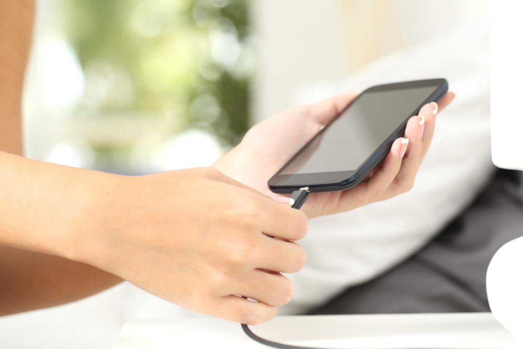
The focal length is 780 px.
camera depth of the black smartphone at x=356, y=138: 0.471 m
